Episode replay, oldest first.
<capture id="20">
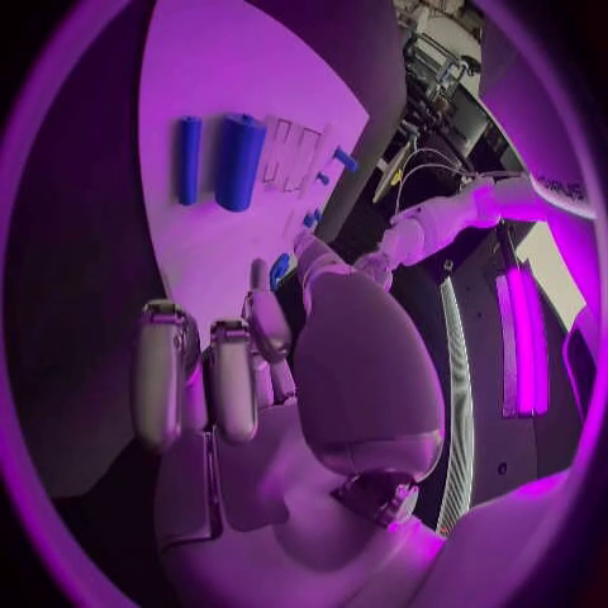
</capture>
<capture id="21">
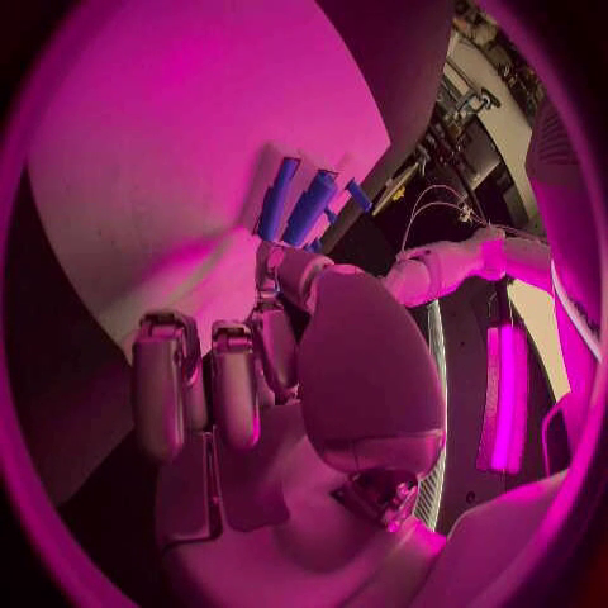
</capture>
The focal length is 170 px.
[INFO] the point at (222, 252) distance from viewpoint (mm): 132
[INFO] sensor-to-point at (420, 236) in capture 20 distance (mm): 344
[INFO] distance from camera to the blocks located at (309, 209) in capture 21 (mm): 132
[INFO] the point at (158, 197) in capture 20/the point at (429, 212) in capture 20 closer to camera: point at (158, 197) in capture 20
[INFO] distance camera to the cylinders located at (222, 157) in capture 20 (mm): 105
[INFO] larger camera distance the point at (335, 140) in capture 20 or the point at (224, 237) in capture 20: point at (335, 140) in capture 20
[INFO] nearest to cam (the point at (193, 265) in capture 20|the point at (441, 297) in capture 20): point at (193, 265) in capture 20
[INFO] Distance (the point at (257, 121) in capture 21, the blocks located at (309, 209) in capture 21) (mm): 73
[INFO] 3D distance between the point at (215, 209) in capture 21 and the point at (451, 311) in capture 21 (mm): 2744
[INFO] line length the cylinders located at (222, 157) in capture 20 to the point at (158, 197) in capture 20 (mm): 54
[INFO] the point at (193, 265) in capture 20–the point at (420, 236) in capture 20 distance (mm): 460
